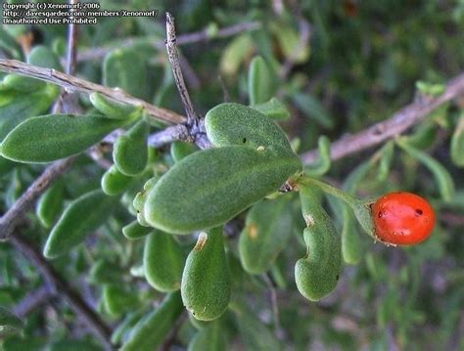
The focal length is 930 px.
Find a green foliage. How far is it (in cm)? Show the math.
Location: (213, 187)
Opposite edges: (145, 212), (294, 157)
Size in pixels = √((294 - 145)² + (212 - 157)²) = 159 px
Physical size ≈ 2.1 cm
Depth = focal length · physical size / size in pixels = 930 · 2.1 / 159 = 12.3 cm
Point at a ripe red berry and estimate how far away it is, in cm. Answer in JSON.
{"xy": [402, 218], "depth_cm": 13.9}
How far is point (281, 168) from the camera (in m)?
0.133
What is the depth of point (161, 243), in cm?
16.5
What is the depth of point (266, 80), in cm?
19.9
